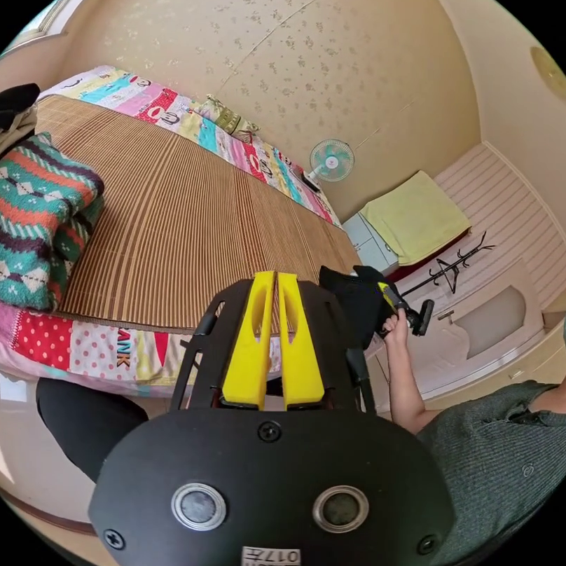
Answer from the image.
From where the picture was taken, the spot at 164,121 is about 71.1 centimetres away.
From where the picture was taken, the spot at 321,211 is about 157.2 centimetres away.
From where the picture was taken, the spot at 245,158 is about 113.9 centimetres away.
